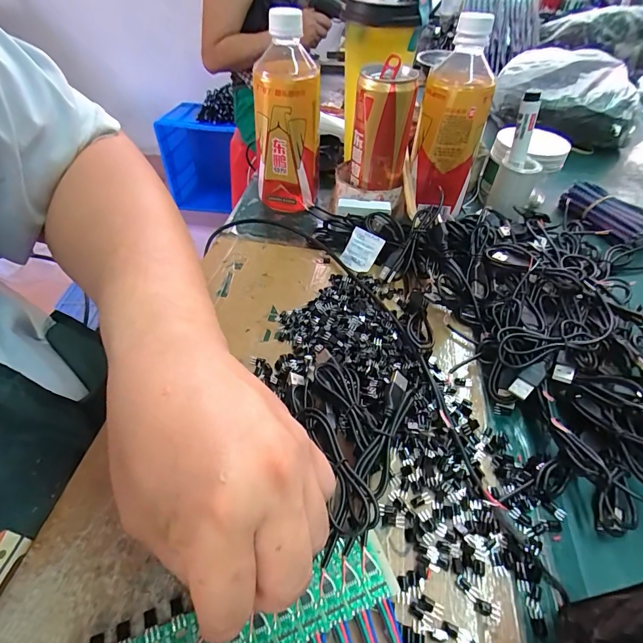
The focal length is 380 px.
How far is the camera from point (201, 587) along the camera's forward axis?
13.3 cm

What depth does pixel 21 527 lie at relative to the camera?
0.198 meters

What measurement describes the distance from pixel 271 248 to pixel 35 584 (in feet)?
1.019

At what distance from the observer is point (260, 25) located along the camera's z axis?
1033 millimetres

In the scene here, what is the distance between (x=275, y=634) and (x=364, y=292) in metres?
0.248

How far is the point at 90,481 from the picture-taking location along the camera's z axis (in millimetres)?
233

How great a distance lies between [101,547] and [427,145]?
42.5 cm

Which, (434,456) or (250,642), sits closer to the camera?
(250,642)

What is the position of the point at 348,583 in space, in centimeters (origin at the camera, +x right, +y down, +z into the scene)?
(1.4, 13.4, 19.3)

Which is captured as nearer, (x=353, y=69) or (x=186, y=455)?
(x=186, y=455)

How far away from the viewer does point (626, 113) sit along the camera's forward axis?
55.8cm

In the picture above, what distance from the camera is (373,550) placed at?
0.202 m

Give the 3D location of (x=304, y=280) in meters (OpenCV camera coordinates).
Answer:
(-0.016, -0.040, 0.365)

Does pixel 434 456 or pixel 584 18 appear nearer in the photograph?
pixel 434 456

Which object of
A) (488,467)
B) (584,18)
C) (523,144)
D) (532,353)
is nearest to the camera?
(488,467)

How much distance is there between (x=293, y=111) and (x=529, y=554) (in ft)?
1.321

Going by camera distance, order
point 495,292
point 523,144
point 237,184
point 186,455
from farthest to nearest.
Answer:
point 237,184 → point 523,144 → point 495,292 → point 186,455

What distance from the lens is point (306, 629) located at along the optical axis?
7.12 inches

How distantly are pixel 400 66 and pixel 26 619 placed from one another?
18.65 inches

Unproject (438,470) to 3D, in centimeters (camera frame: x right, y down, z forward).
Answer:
(7.4, 9.3, 23.8)

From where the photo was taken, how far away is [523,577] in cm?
20.3

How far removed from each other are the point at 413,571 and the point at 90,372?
0.279m

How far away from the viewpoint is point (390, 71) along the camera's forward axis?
35.7 cm
